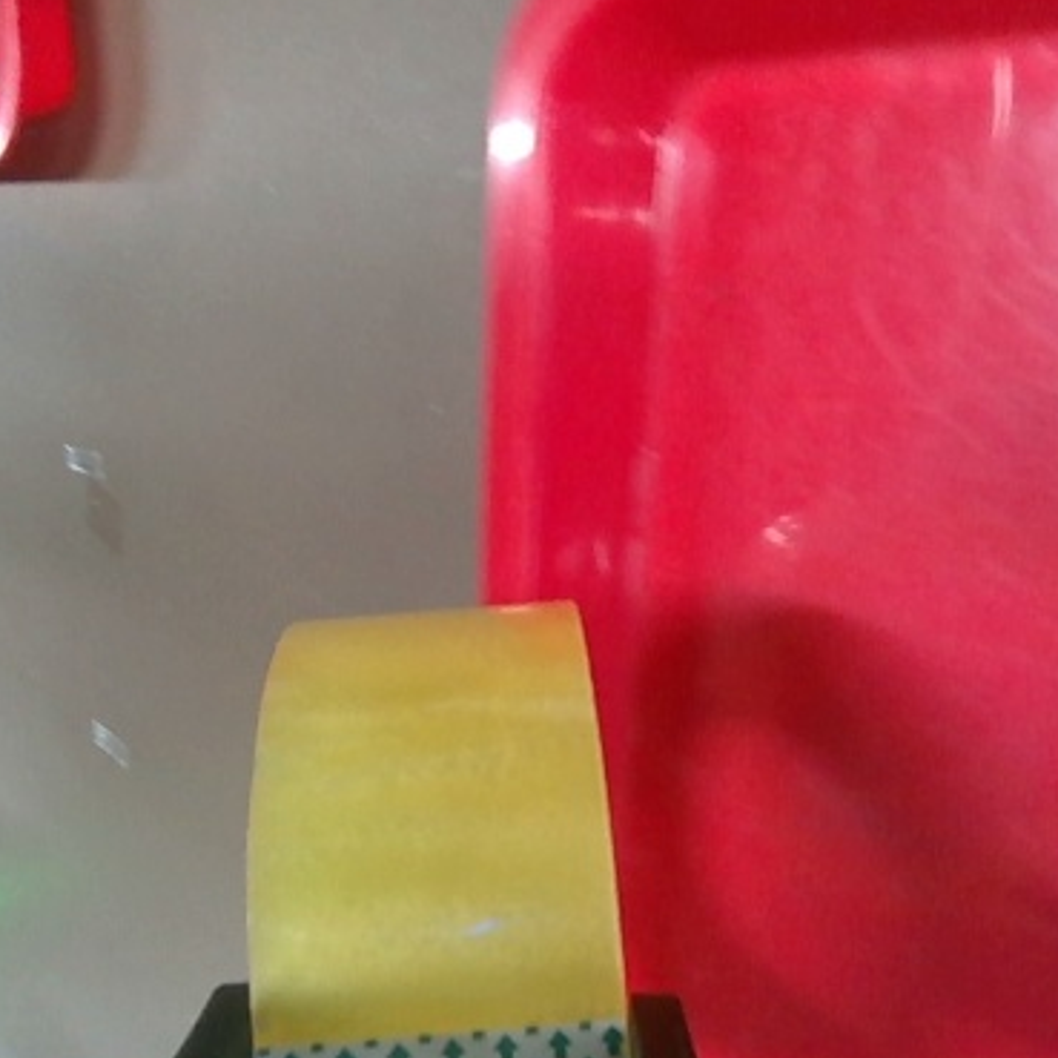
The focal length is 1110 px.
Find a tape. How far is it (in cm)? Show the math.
Location: (442, 1045)
Edge pixels: (249, 954), (618, 927)
Size in the image = sqrt((618 - 249)^2 + (954 - 927)^2) = 370 px
Physical size ≈ 4.7 cm
Depth = focal length * physical size / size in the image = 1110 * 4.7 / 370 = 14.1 cm
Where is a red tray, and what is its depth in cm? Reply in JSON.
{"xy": [964, 385], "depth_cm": 19.7}
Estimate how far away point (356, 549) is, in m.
0.341
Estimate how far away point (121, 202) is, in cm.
39.3
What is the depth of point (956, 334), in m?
0.197
